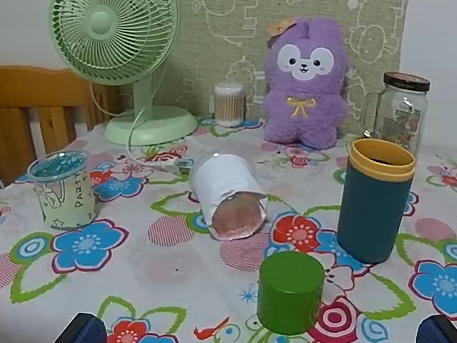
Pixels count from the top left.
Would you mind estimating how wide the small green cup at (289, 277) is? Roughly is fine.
about 0.05 m
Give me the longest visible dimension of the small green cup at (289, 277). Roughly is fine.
about 0.07 m
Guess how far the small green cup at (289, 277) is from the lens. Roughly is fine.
about 0.27 m
